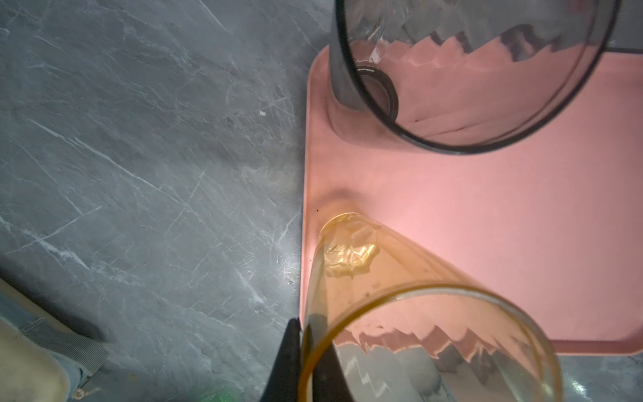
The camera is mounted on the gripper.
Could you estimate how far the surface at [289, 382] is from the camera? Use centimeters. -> Approximately 6.2cm.
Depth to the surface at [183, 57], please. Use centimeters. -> Depth: 19.6cm.
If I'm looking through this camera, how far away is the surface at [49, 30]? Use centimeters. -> The camera is 19.1cm from the surface at [49, 30].
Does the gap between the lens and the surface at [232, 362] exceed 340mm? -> Nope
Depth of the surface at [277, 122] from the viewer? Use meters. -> 0.206m.
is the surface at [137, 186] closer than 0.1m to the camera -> Nope
